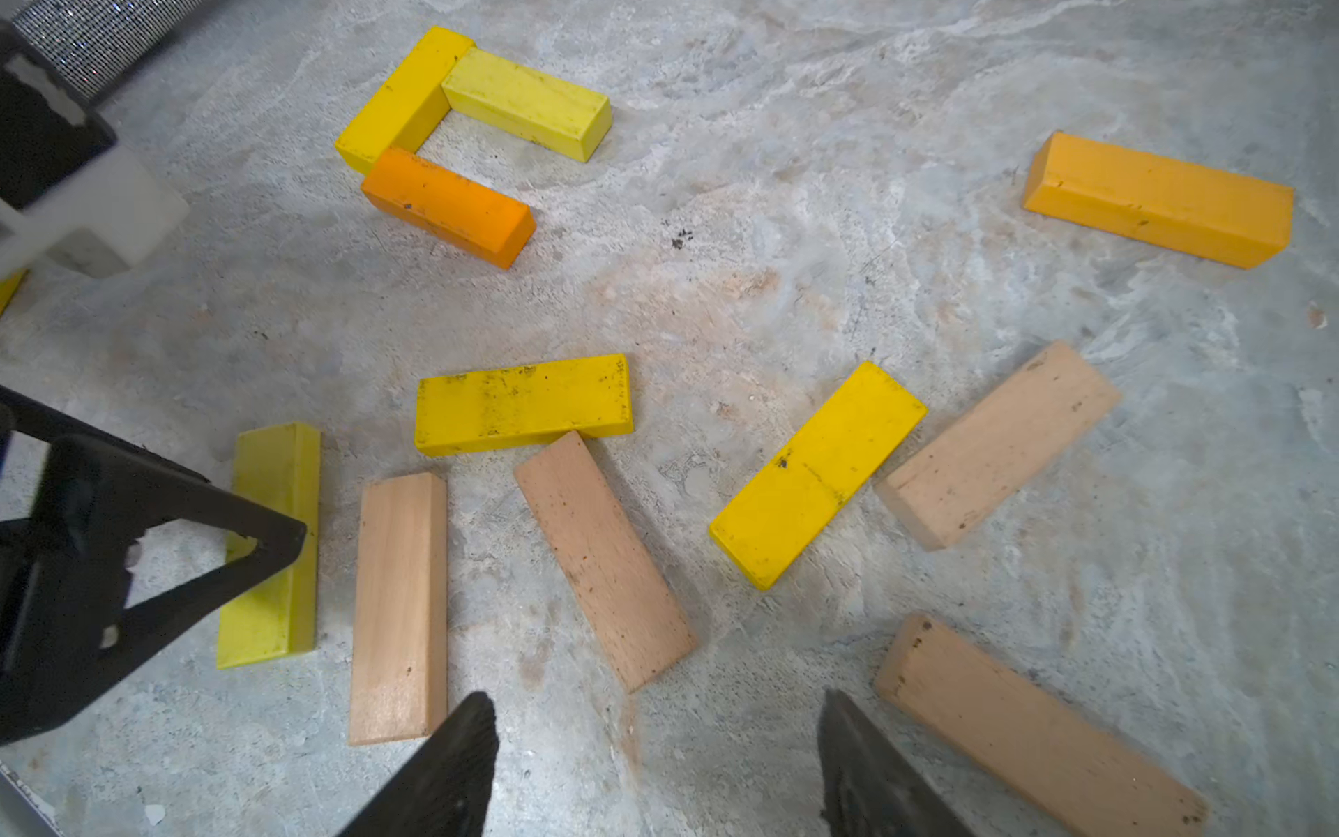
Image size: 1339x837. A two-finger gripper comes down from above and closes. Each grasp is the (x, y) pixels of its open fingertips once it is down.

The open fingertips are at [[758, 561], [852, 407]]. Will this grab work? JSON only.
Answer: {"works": false, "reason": "too_narrow"}

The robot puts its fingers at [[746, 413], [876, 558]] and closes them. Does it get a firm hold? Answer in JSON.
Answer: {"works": true}

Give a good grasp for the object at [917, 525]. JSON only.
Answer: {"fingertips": [[817, 370], [982, 556]]}

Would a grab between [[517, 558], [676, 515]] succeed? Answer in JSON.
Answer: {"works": true}

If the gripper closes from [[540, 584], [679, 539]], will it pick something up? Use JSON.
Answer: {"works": true}

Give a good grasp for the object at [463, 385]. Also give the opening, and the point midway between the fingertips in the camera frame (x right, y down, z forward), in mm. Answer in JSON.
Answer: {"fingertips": [[506, 527], [648, 484]], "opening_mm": 60, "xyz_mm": [-29, 24, 193]}

